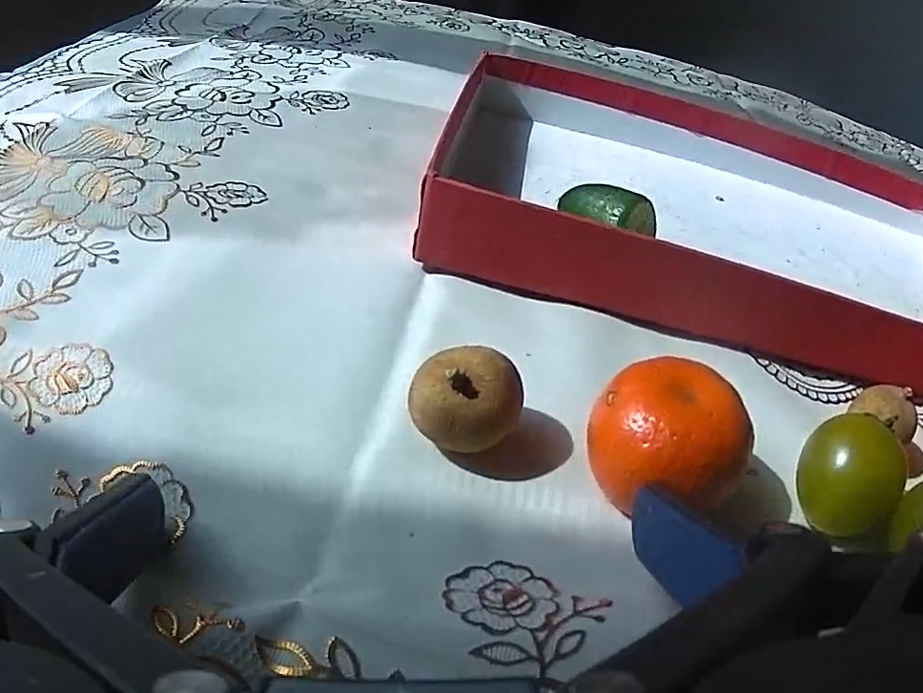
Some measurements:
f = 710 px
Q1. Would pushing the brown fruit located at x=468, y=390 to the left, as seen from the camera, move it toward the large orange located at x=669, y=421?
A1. no

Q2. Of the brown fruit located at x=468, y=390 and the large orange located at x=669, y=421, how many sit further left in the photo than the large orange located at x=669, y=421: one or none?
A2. one

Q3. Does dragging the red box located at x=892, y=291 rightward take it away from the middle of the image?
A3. yes

